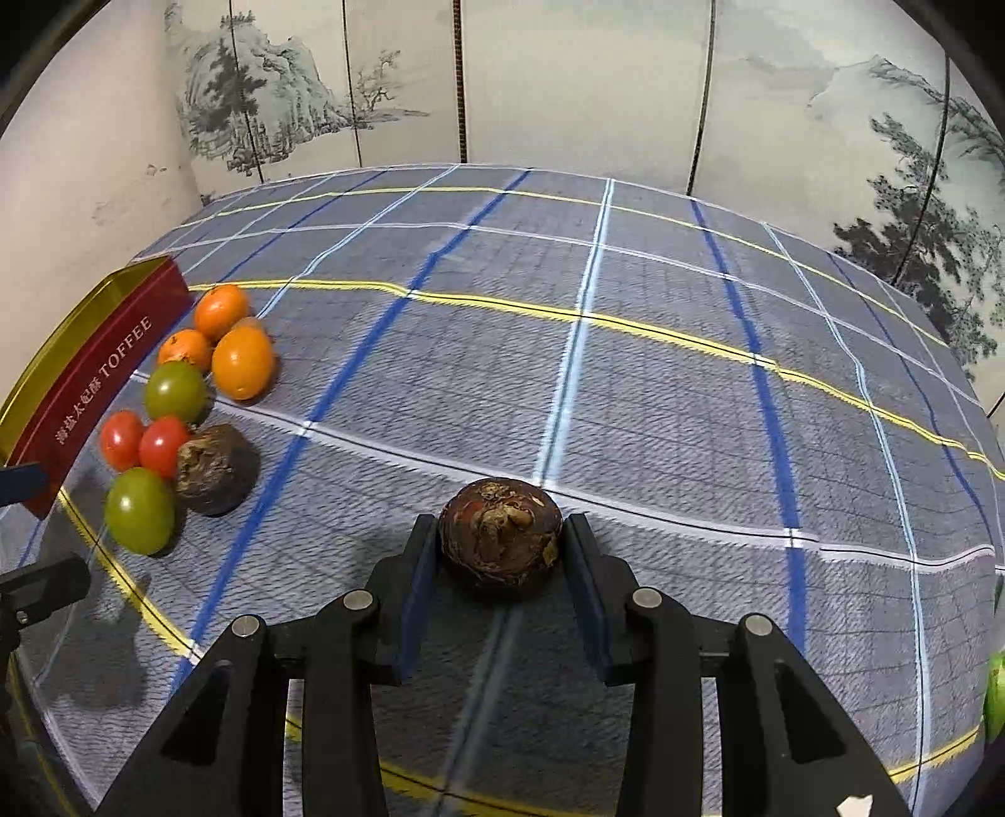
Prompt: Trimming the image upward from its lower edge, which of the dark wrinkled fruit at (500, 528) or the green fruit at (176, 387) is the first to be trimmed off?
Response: the dark wrinkled fruit

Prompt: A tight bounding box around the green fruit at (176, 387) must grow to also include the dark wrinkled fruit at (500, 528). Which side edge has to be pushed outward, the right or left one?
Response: right

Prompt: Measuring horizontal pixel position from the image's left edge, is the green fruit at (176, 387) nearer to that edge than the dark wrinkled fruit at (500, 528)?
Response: yes

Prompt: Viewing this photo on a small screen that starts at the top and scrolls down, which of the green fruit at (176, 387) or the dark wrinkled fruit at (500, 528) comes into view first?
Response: the green fruit

